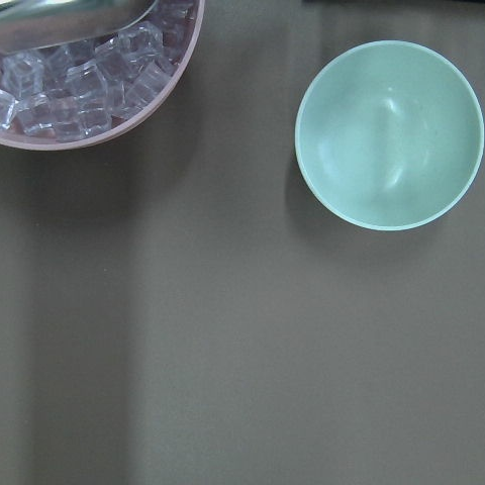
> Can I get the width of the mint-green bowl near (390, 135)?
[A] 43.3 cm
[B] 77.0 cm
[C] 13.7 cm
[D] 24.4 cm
C
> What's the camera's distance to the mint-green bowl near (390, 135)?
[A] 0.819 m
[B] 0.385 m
B
